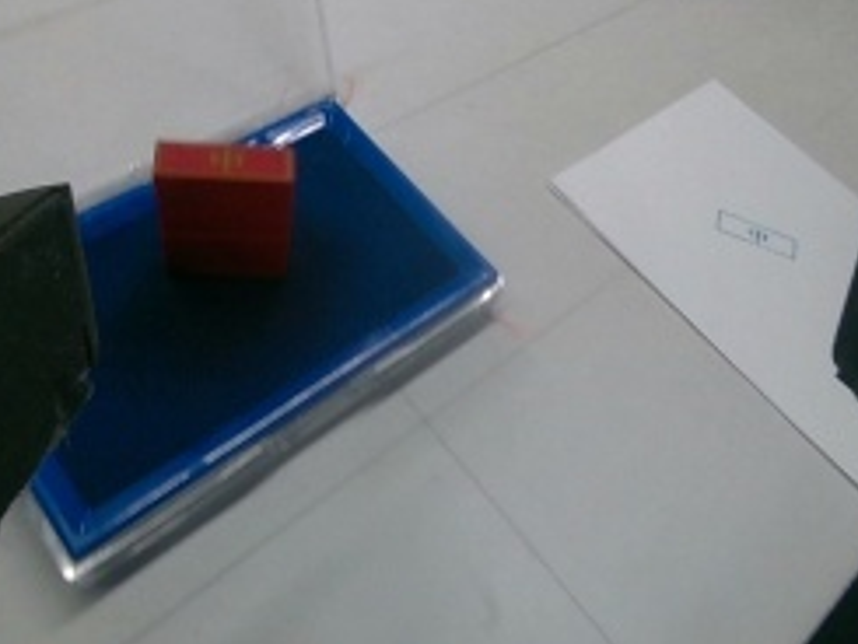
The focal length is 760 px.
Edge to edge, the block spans 3 cm.
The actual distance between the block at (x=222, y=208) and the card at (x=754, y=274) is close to 18 cm.
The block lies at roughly 19 cm from the camera.
